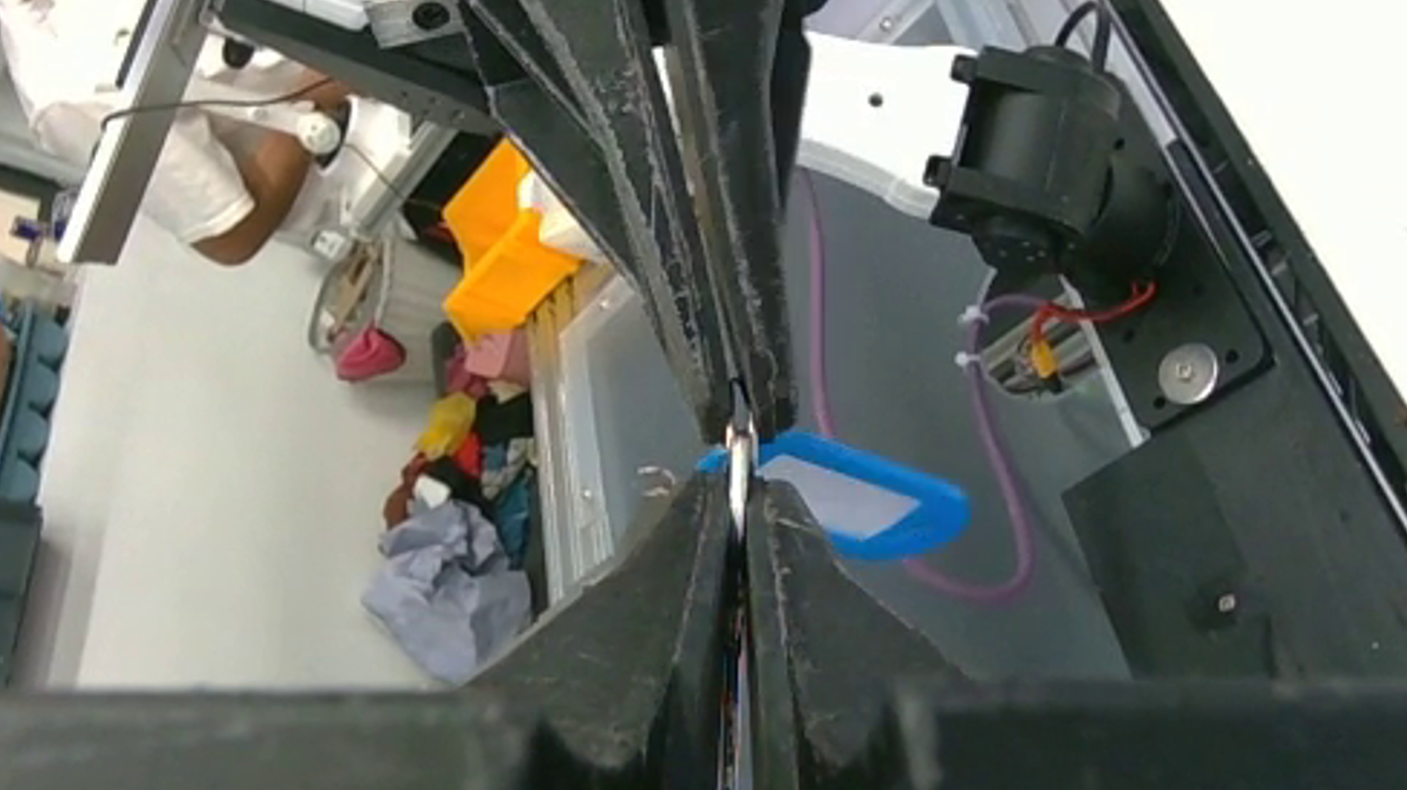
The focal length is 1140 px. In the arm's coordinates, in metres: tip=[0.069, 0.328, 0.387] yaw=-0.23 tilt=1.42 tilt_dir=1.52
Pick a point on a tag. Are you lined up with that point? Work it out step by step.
Tag: pixel (883, 508)
Going straight down, the gripper lands at: (921, 551)
Error right in the picture ≈ -0.001 m
Error up in the picture ≈ 0.005 m
Picture right, in the arm's axes = (cos(yaw), sin(yaw)) = (cos(-0.23), sin(-0.23)) = (0.974, -0.228)
Picture up, in the arm's axes = (-sin(yaw), cos(yaw)) = (0.228, 0.974)
Move = error right × picture right + error up × picture up = -0.001 × (0.974, -0.228) + 0.005 × (0.228, 0.974) = (0.000, 0.005) m
New position = tip + move = (0.069, 0.328) + (0.000, 0.005) = (0.069, 0.333) m
Length of the move = √(0.000² + 0.005²) = 0.005 m
Lined up (within 0.02 m)? 0.005 < 0.02, so yes
